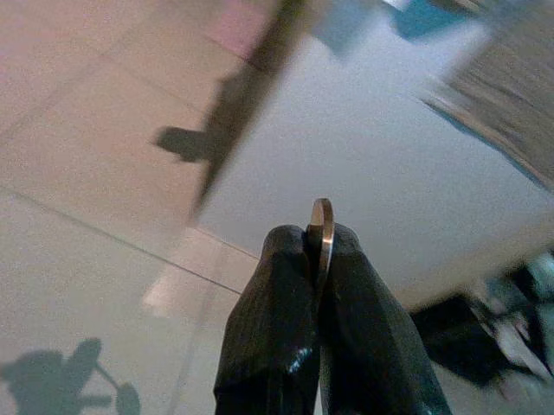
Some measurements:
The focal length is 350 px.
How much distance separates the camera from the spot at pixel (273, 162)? 73 centimeters
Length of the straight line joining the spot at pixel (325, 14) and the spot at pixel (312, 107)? 16 centimeters
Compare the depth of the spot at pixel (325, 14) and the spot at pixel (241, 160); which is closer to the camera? the spot at pixel (325, 14)
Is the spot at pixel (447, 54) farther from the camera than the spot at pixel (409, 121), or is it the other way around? the spot at pixel (409, 121)
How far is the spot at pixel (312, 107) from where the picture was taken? 62 centimeters
